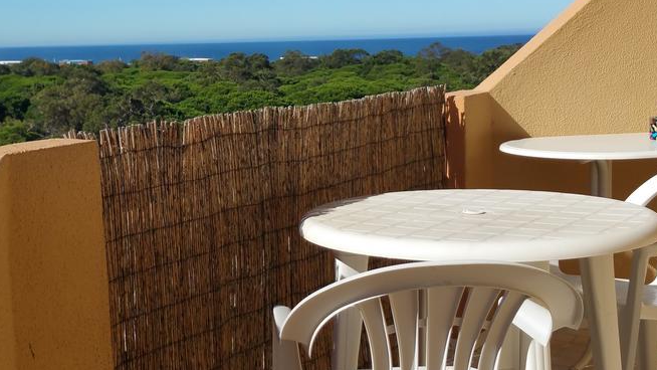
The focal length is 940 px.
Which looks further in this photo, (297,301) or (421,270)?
(297,301)

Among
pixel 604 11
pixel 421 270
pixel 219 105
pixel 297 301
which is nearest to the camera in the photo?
pixel 421 270

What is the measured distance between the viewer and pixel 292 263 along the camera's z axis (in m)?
3.72

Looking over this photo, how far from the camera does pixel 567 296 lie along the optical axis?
86.0 inches

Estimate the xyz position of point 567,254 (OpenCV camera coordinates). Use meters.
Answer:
(0.66, 0.19, 2.71)

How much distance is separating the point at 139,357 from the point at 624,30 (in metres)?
3.60

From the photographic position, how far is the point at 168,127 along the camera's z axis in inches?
119

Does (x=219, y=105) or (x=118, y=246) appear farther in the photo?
(x=219, y=105)

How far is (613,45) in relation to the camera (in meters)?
5.39

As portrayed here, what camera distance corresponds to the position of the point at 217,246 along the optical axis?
3295 mm

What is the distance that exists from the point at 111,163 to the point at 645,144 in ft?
9.31

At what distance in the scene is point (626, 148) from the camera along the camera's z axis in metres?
4.50

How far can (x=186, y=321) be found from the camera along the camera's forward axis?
314 cm

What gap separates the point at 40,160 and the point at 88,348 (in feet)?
1.83

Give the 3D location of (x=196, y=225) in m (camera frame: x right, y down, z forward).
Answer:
(-0.45, 0.14, 3.19)

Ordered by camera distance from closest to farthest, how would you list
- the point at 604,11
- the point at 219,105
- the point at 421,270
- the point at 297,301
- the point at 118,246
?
the point at 421,270
the point at 118,246
the point at 297,301
the point at 604,11
the point at 219,105

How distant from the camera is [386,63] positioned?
117ft

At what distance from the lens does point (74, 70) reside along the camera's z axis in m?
39.3

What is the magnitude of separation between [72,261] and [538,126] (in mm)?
3535

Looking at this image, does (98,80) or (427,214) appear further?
(98,80)

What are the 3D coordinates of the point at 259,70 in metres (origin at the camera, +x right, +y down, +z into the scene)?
(-2.68, -4.42, 36.29)

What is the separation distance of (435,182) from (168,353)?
90.5 inches

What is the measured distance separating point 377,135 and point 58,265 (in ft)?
7.25
